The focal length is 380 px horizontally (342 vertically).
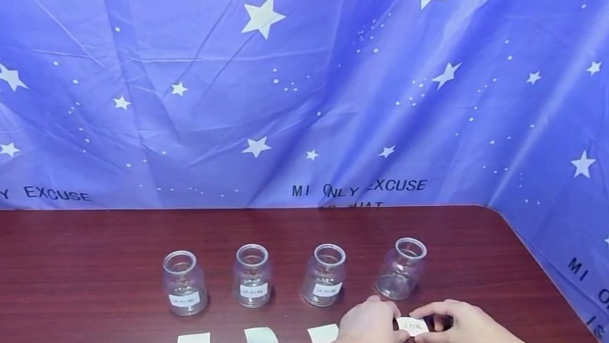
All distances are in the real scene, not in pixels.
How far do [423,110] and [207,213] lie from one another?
0.427 metres

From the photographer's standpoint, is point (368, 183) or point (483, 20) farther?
point (368, 183)

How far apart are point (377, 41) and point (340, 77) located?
0.234 ft

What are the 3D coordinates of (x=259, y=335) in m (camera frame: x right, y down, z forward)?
(-0.059, 0.240, 0.486)

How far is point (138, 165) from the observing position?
59.5 centimetres

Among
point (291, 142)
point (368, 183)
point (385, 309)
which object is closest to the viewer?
point (385, 309)

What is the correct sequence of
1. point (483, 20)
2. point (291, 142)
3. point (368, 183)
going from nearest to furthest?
1. point (483, 20)
2. point (291, 142)
3. point (368, 183)

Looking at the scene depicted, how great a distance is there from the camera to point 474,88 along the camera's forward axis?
0.618 metres

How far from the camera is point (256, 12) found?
17.67 inches

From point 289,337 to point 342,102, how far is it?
15.70 inches

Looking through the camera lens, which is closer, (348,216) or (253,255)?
(253,255)

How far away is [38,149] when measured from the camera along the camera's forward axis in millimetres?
584

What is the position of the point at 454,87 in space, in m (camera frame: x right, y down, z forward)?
(0.222, -0.138, 0.607)

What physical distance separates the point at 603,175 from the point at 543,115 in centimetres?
16.7

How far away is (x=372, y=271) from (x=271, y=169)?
0.252 metres

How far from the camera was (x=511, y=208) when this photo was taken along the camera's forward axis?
2.401ft

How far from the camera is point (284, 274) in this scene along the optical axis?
591 mm

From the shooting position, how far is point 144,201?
66.6cm

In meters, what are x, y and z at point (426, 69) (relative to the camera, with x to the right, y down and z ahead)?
(0.166, -0.154, 0.560)

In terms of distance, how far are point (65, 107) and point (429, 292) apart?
607 millimetres

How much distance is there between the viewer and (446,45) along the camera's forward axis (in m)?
0.540

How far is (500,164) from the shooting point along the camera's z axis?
2.370ft

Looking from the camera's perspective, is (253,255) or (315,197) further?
(315,197)
